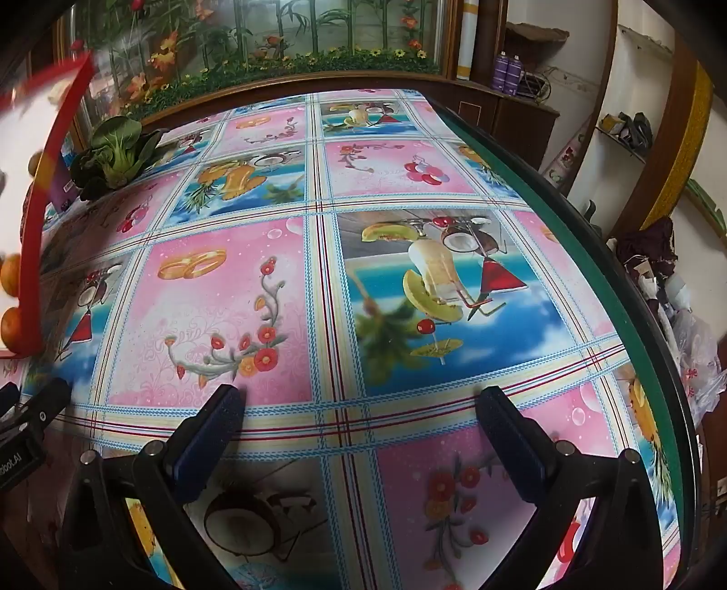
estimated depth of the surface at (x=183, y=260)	16.1 centimeters.
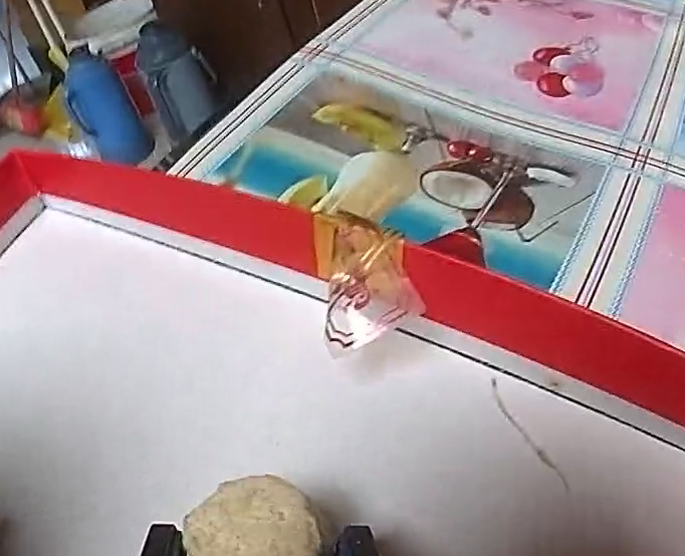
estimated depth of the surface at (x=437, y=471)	13.6 centimeters.
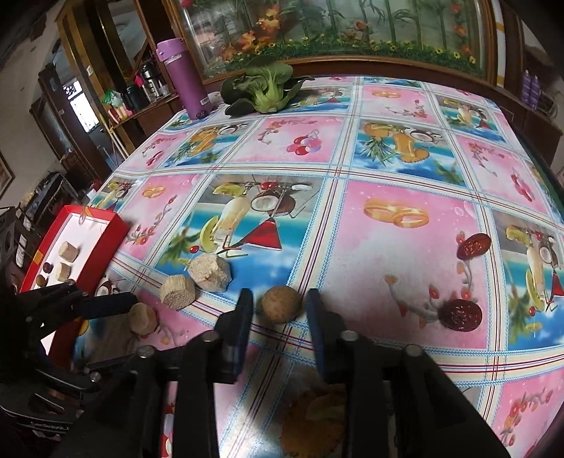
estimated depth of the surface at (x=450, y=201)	14.7 centimeters.
